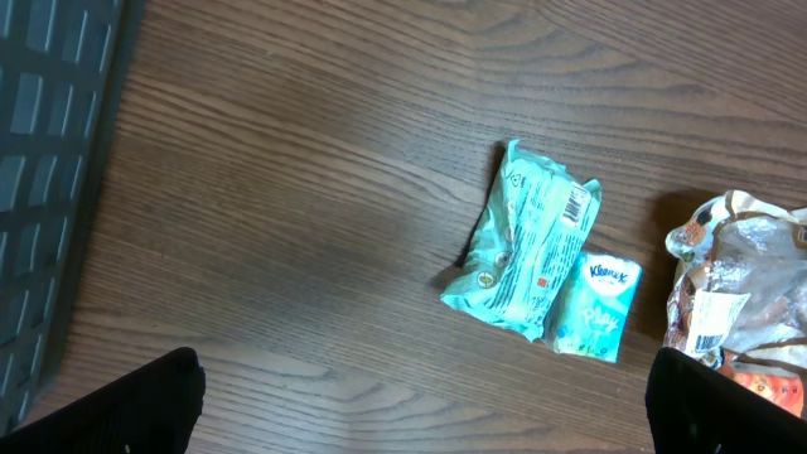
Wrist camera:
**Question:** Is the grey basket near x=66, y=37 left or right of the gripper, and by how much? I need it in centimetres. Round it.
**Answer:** left: 16 cm

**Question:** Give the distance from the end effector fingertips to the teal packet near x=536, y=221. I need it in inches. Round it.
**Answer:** ~8 in

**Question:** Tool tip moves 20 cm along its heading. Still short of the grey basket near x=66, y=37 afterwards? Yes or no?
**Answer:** no

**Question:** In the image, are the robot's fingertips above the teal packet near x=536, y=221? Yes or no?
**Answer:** no

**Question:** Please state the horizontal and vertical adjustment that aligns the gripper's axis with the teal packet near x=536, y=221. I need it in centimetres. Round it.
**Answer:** right: 9 cm, down: 4 cm

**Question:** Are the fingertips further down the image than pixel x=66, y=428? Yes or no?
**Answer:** no

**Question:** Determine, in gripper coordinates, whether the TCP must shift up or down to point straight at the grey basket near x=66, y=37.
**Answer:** up

